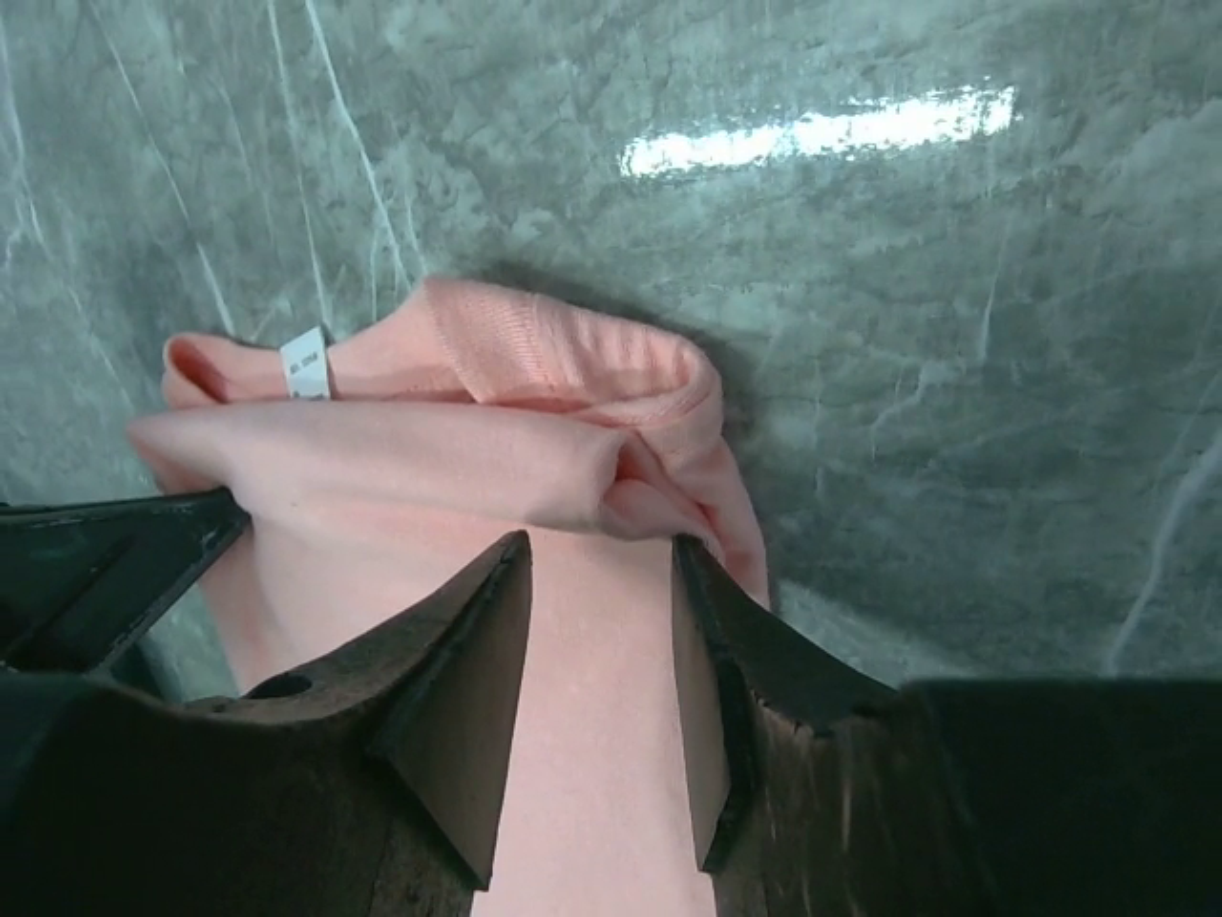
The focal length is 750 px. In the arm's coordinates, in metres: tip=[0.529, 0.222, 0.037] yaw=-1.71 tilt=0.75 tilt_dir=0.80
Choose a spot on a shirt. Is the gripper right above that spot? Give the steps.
Shirt: at (459, 447)
Spot straight below the gripper: (618, 535)
Gap right in the picture ≈ -0.035 m
Gap up in the picture ≈ 0.013 m
Picture right, in the arm's axes = (cos(yaw), sin(yaw)) = (cos(-1.71), sin(-1.71)) = (-0.139, -0.990)
Picture up, in the arm's axes = (-sin(yaw), cos(yaw)) = (0.990, -0.139)
Move = gap right · picture right + gap up · picture up = -0.035 · (-0.139, -0.990) + 0.013 · (0.990, -0.139) = (0.018, 0.033) m
Target = tip + move = (0.529, 0.222) + (0.018, 0.033) = (0.547, 0.255) m
Distance to move = √(0.018² + 0.033²) = 0.038 m
Lined up (within 0.02 m)? 0.038 ≥ 0.02, so no
